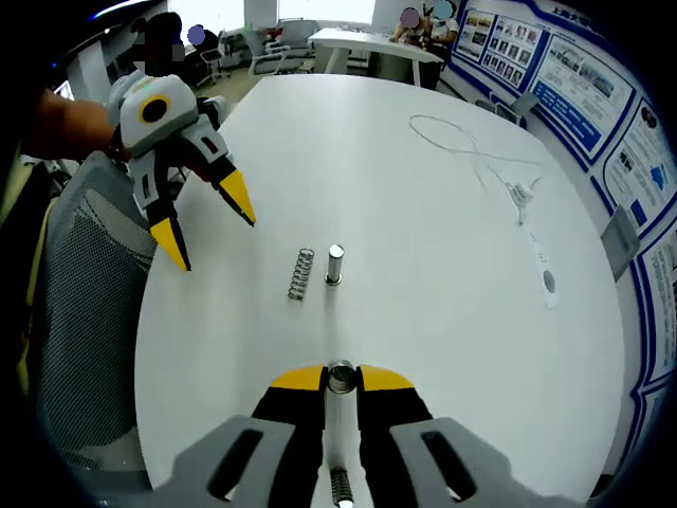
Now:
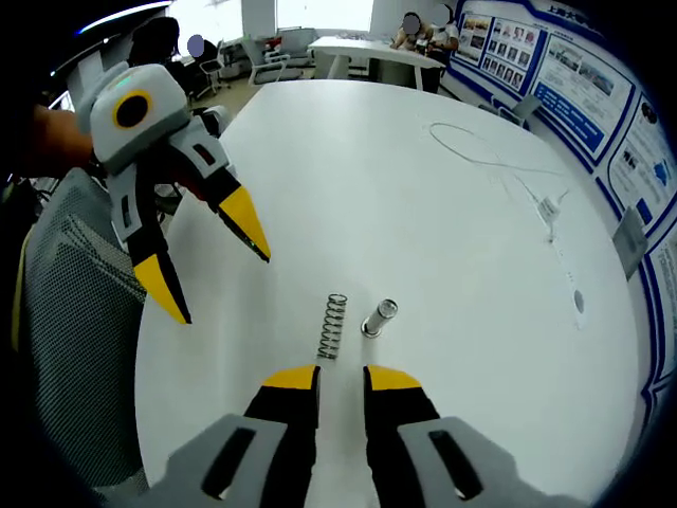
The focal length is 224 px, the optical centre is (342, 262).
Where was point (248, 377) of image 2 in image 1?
[232, 315]
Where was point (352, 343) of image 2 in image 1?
[317, 289]
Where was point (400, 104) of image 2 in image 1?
[386, 97]
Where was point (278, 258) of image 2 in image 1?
[262, 223]
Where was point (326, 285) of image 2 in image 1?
[300, 244]
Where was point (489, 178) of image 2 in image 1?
[461, 165]
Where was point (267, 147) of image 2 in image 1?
[260, 136]
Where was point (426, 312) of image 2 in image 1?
[383, 270]
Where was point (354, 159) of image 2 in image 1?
[335, 146]
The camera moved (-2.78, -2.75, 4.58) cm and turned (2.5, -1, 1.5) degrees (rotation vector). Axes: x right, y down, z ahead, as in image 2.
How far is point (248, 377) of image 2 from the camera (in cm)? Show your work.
Match in image 1: (232, 315)
Lens distortion: too large to triangulate
Depth ≈ 14.9 cm
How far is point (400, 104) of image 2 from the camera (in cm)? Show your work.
Match in image 1: (386, 97)
Lens distortion: too large to triangulate
Depth ≈ 42.1 cm
